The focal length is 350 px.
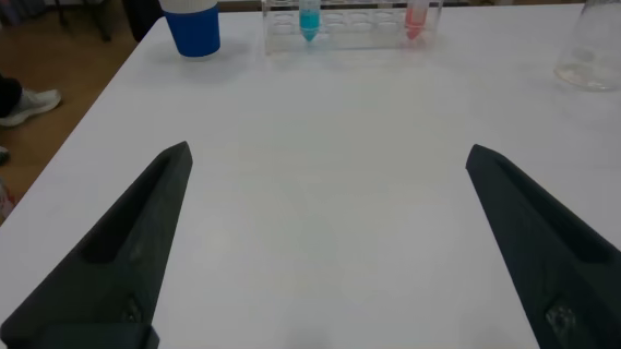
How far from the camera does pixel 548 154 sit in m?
0.340

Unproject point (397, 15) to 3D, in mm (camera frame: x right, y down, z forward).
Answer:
(143, -261, 577)

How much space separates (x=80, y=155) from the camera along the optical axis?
13.42 inches

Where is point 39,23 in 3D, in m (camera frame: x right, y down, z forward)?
(-1.984, -1.108, 2.492)

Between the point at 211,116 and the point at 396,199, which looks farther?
the point at 211,116

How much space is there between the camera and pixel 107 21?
2.499 m

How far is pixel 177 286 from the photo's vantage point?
24.3cm

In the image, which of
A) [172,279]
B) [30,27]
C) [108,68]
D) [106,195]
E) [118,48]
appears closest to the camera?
[172,279]

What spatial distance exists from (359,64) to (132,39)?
7.535 feet

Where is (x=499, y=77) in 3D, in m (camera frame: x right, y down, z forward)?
(0.237, -0.121, 0.444)

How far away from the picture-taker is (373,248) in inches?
10.45

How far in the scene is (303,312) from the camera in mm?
230

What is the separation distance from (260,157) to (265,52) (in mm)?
223

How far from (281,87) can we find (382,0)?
0.209m

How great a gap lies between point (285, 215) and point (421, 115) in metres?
0.200

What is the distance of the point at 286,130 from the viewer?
369 mm

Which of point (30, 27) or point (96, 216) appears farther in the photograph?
point (30, 27)

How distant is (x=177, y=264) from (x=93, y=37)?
2.641 metres

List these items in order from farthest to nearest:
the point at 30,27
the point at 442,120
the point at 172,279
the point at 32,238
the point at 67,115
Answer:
1. the point at 30,27
2. the point at 67,115
3. the point at 442,120
4. the point at 32,238
5. the point at 172,279

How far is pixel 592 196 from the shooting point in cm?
30.2

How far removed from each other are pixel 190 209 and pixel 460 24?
1.693 ft

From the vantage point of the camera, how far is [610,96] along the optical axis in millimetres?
413

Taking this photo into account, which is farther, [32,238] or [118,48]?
[118,48]
